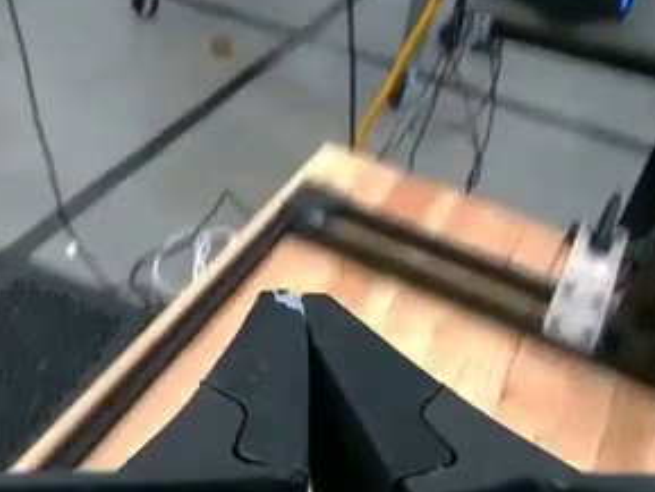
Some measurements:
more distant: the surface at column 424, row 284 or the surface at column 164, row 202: the surface at column 164, row 202
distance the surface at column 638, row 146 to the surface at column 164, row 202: 1.72 m
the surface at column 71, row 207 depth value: 2.12 m
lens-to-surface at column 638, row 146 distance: 2.76 m
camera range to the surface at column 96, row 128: 2.45 m
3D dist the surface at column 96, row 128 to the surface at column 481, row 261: 1.94 m
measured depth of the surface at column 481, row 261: 0.82 m
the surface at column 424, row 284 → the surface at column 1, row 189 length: 1.75 m
